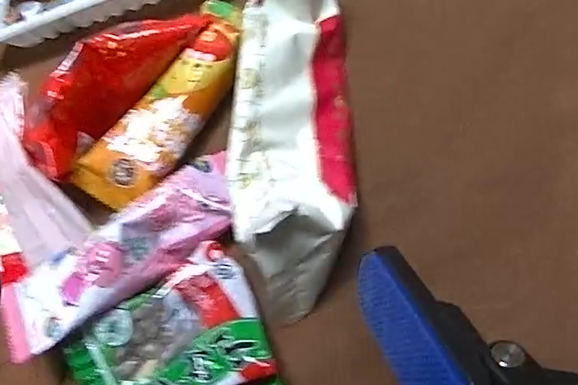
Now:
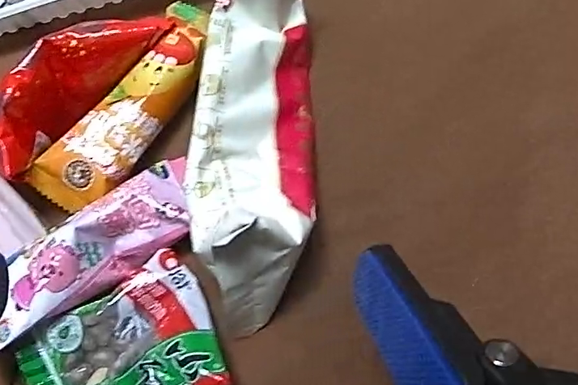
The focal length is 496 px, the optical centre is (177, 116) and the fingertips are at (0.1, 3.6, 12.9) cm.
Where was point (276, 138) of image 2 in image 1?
[314, 128]
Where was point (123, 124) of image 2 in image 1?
[166, 122]
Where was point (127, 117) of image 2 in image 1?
[169, 114]
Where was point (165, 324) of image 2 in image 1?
[212, 314]
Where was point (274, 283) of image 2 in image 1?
[316, 269]
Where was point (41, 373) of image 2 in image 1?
[90, 367]
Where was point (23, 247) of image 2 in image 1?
[71, 246]
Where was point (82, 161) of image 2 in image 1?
[126, 159]
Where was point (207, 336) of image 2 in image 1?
[253, 324]
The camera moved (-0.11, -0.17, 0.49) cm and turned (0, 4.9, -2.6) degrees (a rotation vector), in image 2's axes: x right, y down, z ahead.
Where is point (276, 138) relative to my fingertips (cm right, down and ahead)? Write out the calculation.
Match in image 1: (314, 128)
Lens distortion: small
Corrected for the turn = (314, 128) rotated by (0, -4.9, 2.6) degrees = (269, 133)
Shift in x = 269 - 276 = -7 px, too small to triangulate
Depth by eye ≈ 19.6 cm
Right of the camera = (x - centre x) * depth / focal length = (276 - 177) * 19.6 / 496 = 3.9 cm
Down from the camera = (y - centre y) * depth / focal length = (138 - 116) * 19.6 / 496 = 0.9 cm
Offset = (right, down, depth) - fingertips = (3.9, 0.9, 19.6) - (0.1, 3.6, 12.9) = (3.8, -2.7, 6.7) cm
Is that point where the fingertips would close? no
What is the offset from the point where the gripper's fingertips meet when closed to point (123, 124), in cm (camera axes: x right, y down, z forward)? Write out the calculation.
Match in image 1: (166, 122)
Lens distortion: small
Corrected for the turn = (166, 122) rotated by (0, -4.9, 2.6) degrees = (123, 121)
Shift in y = 121 - 124 = -3 px, too small to triangulate
Depth by eye ≈ 22.7 cm
Right of the camera = (x - centre x) * depth / focal length = (123 - 177) * 22.7 / 496 = -2.5 cm
Down from the camera = (y - centre y) * depth / focal length = (124 - 116) * 22.7 / 496 = 0.4 cm
Offset = (right, down, depth) - fingertips = (-2.5, 0.4, 22.7) - (0.1, 3.6, 12.9) = (-2.6, -3.2, 9.8) cm
Is that point where the fingertips would close? no
